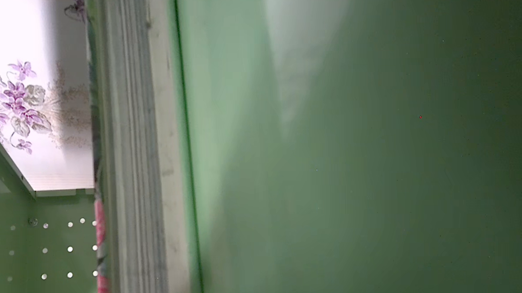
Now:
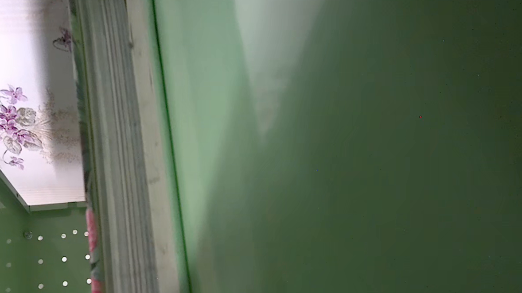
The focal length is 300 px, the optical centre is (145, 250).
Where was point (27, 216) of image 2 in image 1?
[33, 202]
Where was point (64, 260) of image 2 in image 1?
[69, 249]
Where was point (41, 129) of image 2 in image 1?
[51, 110]
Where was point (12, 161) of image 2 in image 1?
[19, 144]
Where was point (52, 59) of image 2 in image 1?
[64, 29]
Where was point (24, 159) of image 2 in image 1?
[32, 143]
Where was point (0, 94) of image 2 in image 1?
[7, 68]
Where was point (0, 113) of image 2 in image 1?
[7, 91]
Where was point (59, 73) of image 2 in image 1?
[70, 46]
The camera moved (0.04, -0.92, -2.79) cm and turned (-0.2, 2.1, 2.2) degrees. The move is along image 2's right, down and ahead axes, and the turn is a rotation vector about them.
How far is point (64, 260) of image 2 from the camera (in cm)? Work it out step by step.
Match in image 1: (69, 249)
Lens distortion: small
Without the rotation = (69, 249) rotated by (0.2, -2.1, -2.2) degrees = (57, 251)
Shift in y = 251 - 260 = -9 px, too small to triangulate
Depth by eye ~ 38.6 cm
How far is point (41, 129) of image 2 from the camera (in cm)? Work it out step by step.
Match in image 1: (51, 110)
Lens distortion: small, but non-square pixels can throw off triangulation
Depth by eye ~ 37.5 cm
